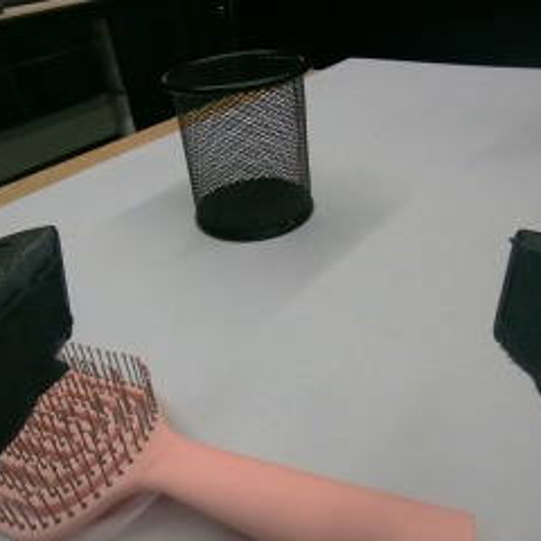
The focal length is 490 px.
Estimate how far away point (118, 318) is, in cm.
26.6
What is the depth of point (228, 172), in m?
0.294
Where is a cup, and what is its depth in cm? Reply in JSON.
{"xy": [235, 91], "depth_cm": 26.2}
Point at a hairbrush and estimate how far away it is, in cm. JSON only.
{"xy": [95, 454], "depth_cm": 17.8}
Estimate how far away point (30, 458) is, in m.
0.186
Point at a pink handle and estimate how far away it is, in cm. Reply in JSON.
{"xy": [280, 503], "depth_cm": 14.6}
